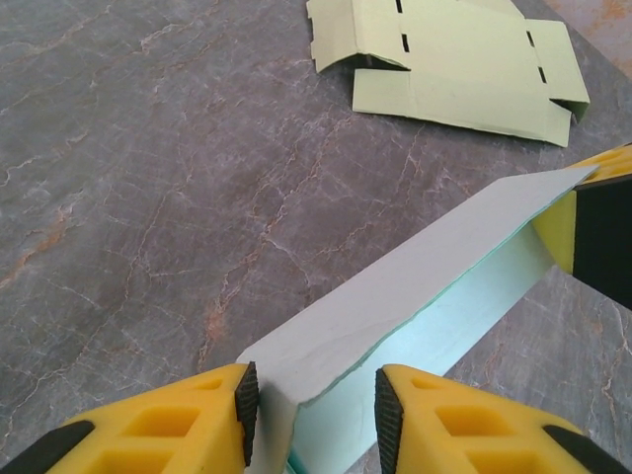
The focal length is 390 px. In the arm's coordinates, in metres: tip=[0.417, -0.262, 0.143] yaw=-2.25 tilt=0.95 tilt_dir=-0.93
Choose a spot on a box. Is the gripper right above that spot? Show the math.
Box: pixel (414, 287)
Going straight down, the gripper lands at: (316, 381)
Error right in the picture ~ 0.028 m
Error up in the picture ~ 0.025 m
Picture right, in the arm's axes = (cos(yaw), sin(yaw)) = (cos(-2.25), sin(-2.25)) = (-0.628, -0.778)
Picture up, in the arm's axes = (-sin(yaw), cos(yaw)) = (0.778, -0.628)
Move = error right * picture right + error up * picture up = 0.028 * (-0.628, -0.778) + 0.025 * (0.778, -0.628) = (0.002, -0.037) m
Target = tip + move = (0.417, -0.262) + (0.002, -0.037) = (0.419, -0.299) m
Distance to move = sqrt(0.002**2 + (-0.037)**2) = 0.037 m
Lined up (within 0.02 m)? 0.037 >= 0.02, so no
